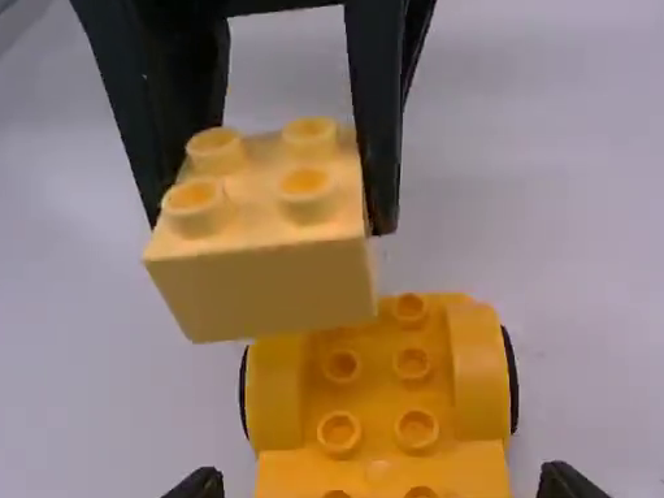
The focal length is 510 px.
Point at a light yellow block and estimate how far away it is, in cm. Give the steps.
Position in the image: (256, 251)
Edge pixels: (149, 242), (365, 217)
Apparent size = √((365 − 149)² + (242 − 217)²) = 217 px
Real size ≈ 3.2 cm
Distance from the camera = focal length × real size ÷ apparent size = 510 × 3.2 ÷ 217 = 7.5 cm
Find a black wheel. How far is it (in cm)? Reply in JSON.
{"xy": [242, 386], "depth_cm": 11.2}
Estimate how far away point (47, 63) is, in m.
0.311
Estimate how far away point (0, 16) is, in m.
0.324
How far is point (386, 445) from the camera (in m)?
0.099
